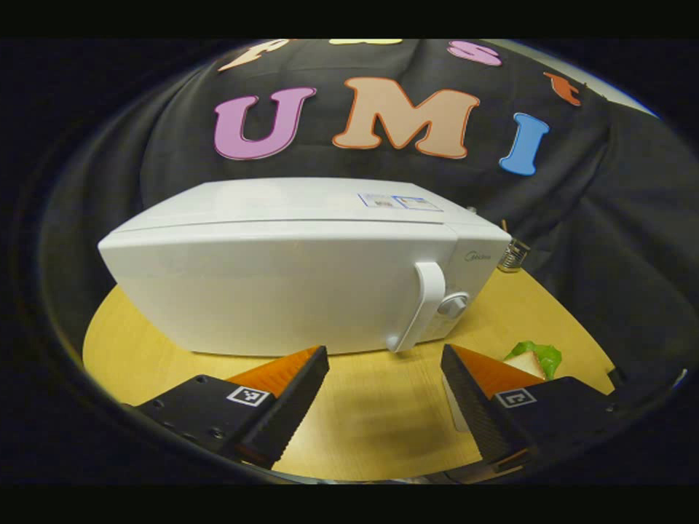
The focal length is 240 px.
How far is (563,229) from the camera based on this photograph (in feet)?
1.80

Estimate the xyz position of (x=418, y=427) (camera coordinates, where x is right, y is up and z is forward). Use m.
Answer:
(0.070, -0.220, 0.196)

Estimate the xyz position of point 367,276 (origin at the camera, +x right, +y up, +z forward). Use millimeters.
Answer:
(15, -14, 201)

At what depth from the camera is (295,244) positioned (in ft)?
0.56

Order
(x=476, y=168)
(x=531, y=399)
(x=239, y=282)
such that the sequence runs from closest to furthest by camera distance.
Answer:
(x=531, y=399) < (x=239, y=282) < (x=476, y=168)

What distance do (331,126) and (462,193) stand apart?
1.326 feet

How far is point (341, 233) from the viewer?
17.4cm

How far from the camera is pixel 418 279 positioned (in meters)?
0.21

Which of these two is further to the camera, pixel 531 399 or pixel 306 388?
pixel 306 388

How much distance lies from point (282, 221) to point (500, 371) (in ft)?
0.62

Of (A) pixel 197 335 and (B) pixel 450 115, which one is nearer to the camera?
(A) pixel 197 335

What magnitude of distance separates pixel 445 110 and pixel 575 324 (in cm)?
68.2

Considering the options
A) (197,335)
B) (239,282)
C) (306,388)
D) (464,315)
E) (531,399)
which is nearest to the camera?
(531,399)

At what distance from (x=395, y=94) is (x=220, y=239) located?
21.29 inches

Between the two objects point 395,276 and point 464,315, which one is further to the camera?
point 464,315

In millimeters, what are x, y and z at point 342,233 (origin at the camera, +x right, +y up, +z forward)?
(-6, 25, 174)

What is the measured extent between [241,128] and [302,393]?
669 mm

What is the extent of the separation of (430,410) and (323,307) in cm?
19.5

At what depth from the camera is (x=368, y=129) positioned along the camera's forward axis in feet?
1.58

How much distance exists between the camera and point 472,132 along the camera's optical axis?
44.7 centimetres

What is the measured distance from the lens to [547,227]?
0.55m

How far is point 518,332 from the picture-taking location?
12.93 inches

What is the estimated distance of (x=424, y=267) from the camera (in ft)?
0.65
